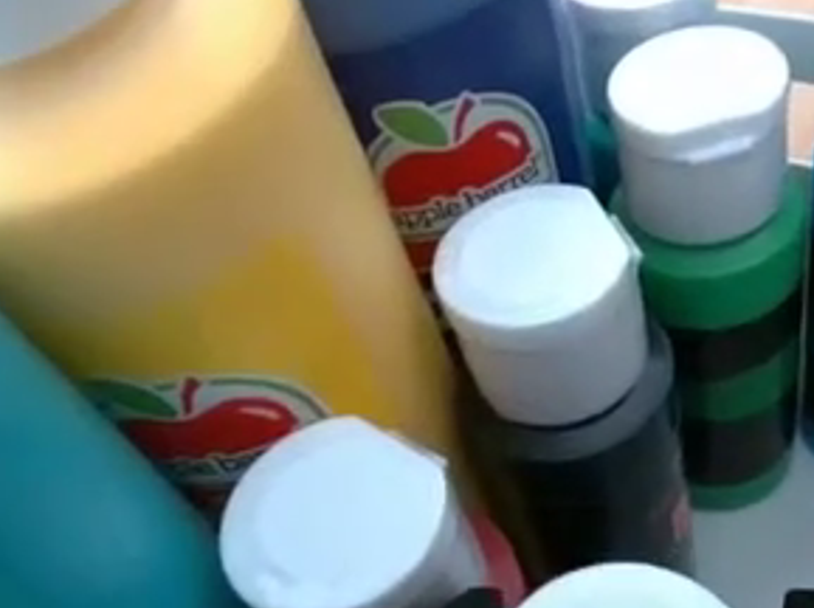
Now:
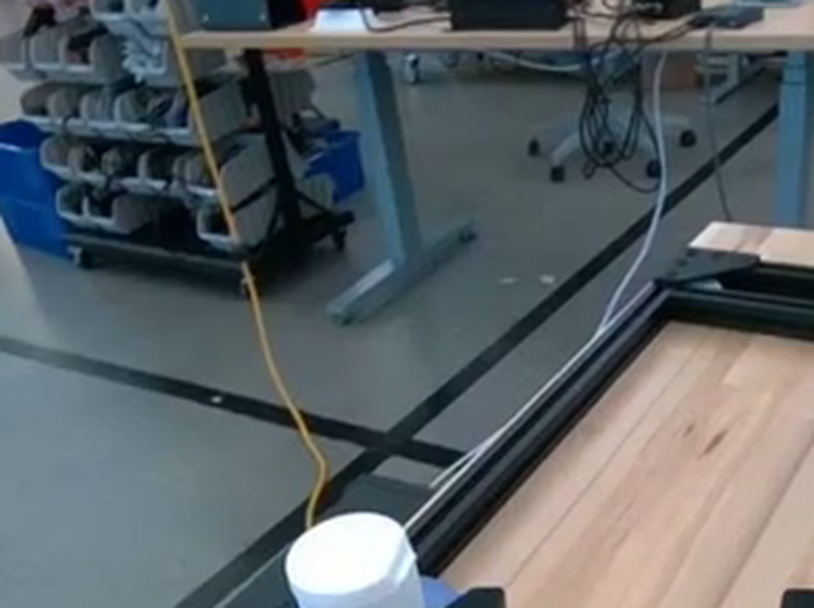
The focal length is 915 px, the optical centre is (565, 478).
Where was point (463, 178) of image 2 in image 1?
out of view
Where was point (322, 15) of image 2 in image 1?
out of view
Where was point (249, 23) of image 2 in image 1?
out of view
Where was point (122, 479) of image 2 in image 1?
hidden
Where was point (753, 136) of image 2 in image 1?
out of view
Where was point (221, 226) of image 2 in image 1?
out of view
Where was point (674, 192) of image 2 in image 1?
out of view
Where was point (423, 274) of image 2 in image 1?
out of view
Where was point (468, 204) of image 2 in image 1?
out of view
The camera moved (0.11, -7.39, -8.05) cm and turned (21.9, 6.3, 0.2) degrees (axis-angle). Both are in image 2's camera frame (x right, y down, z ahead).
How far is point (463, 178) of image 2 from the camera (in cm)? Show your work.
In image 1: out of view, so can't triangulate
Estimated depth ≈ 358.4 cm
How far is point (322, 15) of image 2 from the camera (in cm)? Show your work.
In image 1: out of view, so can't triangulate
Estimated depth ≈ 223.0 cm
